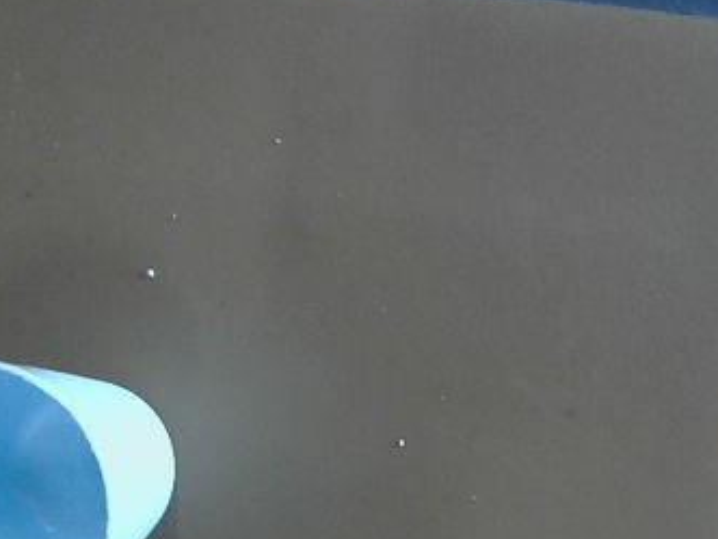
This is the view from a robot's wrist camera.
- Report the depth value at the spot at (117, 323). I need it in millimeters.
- The spot at (117, 323) sits about 338 mm away.
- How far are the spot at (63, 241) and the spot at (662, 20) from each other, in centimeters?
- That's roughly 20.9 cm.
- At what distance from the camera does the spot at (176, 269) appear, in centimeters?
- Close to 33.7 cm.
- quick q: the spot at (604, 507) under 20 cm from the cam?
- No.
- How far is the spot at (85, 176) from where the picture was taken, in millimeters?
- Roughly 342 mm from the viewpoint.
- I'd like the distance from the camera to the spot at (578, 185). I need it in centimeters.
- Somewhere near 32.1 cm.
